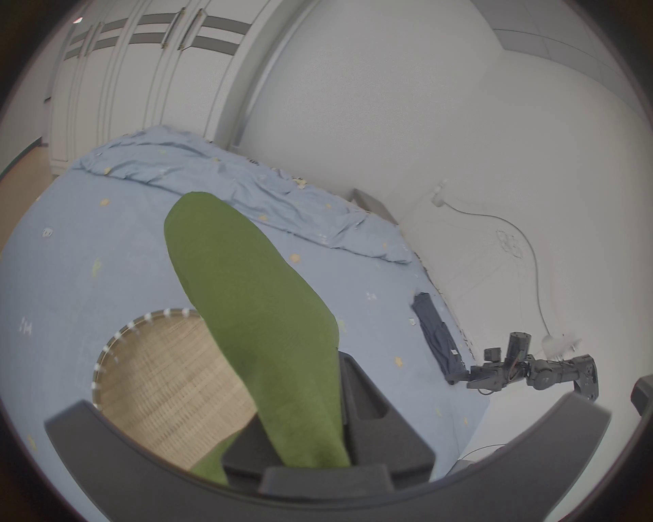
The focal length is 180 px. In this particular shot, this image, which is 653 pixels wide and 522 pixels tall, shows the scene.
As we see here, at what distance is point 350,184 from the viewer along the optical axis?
1.645 m

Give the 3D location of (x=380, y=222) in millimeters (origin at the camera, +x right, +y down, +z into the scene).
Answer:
(331, -237, 1040)

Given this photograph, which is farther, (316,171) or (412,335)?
(316,171)

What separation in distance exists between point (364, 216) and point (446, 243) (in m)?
0.669

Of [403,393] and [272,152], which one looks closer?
[403,393]

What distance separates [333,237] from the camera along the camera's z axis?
0.705 meters

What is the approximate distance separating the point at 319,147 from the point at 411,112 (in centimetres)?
89.9

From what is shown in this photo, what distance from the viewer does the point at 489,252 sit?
841mm

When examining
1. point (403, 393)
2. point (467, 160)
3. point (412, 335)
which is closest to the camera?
point (403, 393)

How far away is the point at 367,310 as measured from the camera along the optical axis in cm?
56.4

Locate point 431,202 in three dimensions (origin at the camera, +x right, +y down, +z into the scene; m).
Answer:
(0.857, -0.480, 1.269)

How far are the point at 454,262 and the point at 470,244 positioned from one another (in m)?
0.162

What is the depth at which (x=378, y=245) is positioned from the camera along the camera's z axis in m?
0.858

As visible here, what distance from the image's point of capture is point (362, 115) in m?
1.175

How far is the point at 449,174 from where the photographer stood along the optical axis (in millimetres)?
1171

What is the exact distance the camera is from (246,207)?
0.555m

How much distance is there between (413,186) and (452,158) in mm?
435

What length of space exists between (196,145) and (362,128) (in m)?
1.275

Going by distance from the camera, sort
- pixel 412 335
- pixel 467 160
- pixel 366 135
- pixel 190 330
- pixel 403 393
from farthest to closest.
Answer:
pixel 366 135 → pixel 467 160 → pixel 412 335 → pixel 403 393 → pixel 190 330

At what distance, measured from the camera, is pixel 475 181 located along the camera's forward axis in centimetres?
97.0

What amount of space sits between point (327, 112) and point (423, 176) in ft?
3.290

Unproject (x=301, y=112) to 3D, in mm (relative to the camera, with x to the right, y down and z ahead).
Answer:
(-189, -1147, 1100)

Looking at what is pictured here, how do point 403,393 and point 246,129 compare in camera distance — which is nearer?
point 403,393
